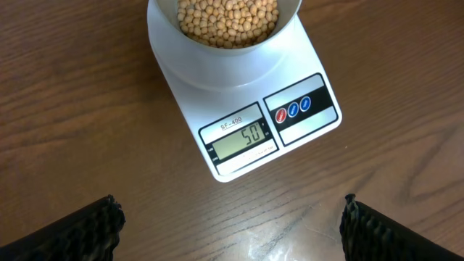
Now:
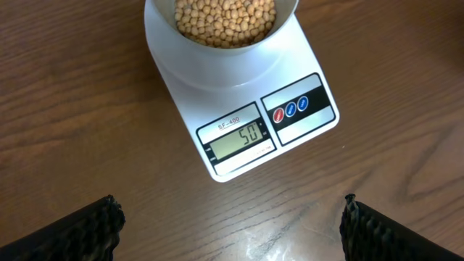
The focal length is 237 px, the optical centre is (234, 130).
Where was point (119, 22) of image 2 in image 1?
[121, 22]
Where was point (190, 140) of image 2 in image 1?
[192, 140]
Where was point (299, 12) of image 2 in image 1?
[302, 12]
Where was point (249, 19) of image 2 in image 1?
[251, 19]
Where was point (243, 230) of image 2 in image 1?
[245, 230]
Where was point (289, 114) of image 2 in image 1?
[292, 114]
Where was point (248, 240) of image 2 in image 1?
[250, 240]
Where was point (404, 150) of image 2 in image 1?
[407, 151]
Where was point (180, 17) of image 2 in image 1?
[182, 17]
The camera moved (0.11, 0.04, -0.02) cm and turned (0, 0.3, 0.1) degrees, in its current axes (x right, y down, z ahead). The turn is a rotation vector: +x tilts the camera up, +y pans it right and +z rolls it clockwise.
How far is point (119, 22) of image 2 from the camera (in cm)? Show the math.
In image 1: (121, 22)
Lens distortion: small
With the camera's turn undone = (121, 22) rotated by (0, -0.3, -0.1) degrees = (119, 22)
Parallax in x = 119 - 119 = 0 px, too small to triangulate
Depth ≈ 25.5 cm
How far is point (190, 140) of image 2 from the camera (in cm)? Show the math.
In image 1: (192, 140)
Lens distortion: small
With the camera's turn undone = (192, 140) rotated by (0, -0.3, -0.1) degrees = (191, 140)
Parallax in x = 191 - 190 = 1 px, too small to triangulate
Depth ≈ 25.5 cm
